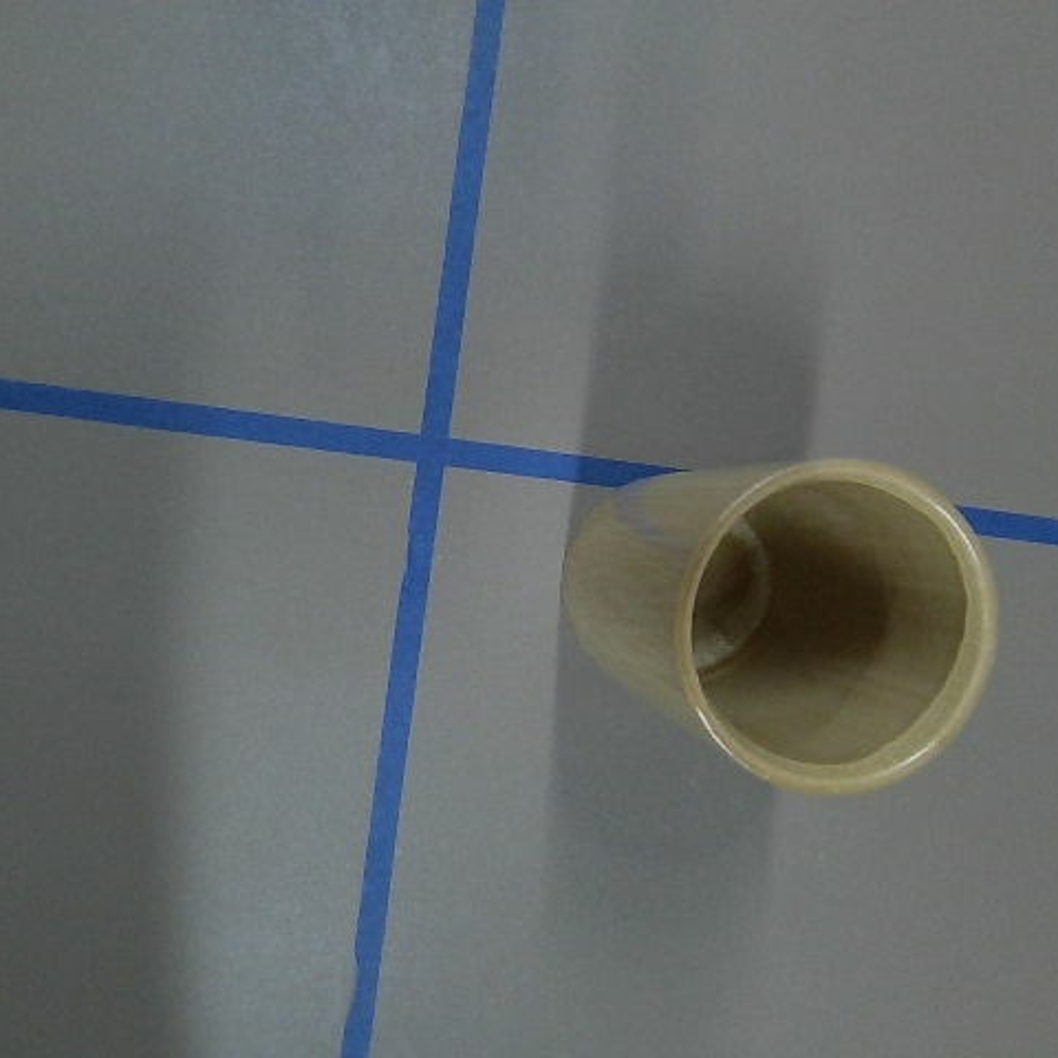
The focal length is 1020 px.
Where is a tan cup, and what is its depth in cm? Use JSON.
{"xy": [796, 607], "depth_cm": 35.6}
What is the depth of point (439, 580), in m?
0.369
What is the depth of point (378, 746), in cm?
36.8
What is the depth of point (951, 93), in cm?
38.8
